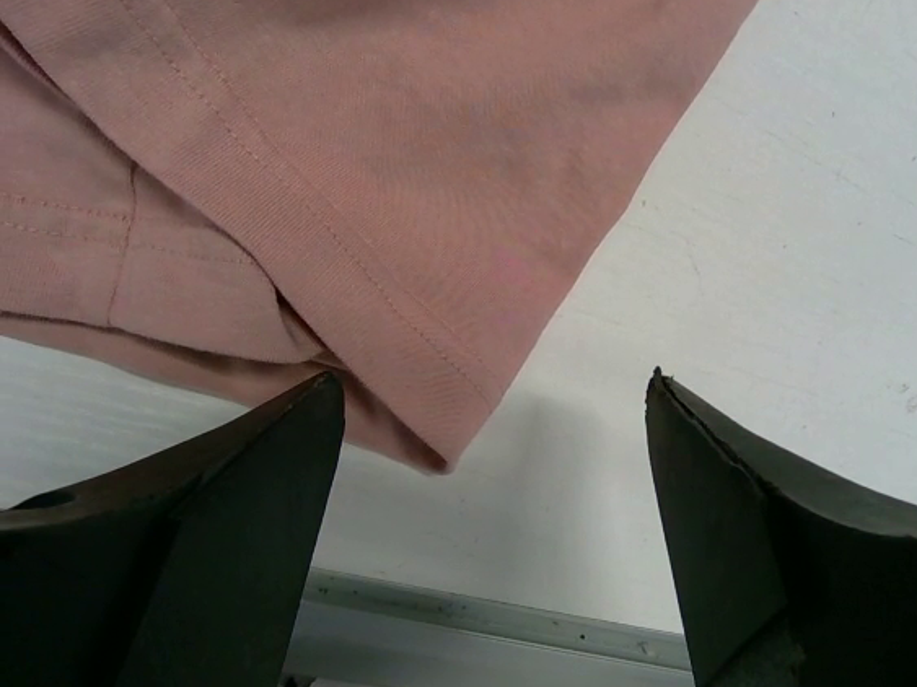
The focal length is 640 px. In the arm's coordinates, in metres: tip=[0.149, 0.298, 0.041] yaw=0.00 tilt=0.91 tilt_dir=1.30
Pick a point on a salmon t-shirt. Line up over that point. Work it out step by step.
Salmon t-shirt: at (346, 147)
Where the gripper would land: (474, 382)
Gap right in the picture ≈ -0.033 m
Gap up in the picture ≈ 0.057 m
Picture right, in the arm's axes = (cos(yaw), sin(yaw)) = (cos(0.00), sin(0.00)) = (1.000, 0.000)
Picture up, in the arm's axes = (-sin(yaw), cos(yaw)) = (0.000, 1.000)
Move = gap right × picture right + gap up × picture up = -0.033 × (1.000, 0.000) + 0.057 × (0.000, 1.000) = (-0.033, 0.057) m
Goal = tip + move = (0.149, 0.298) + (-0.033, 0.057) = (0.116, 0.355) m
Distance to move = √((-0.033)² + 0.057²) = 0.066 m
Lined up already (within 0.02 m)? 0.066 ≥ 0.02, so no
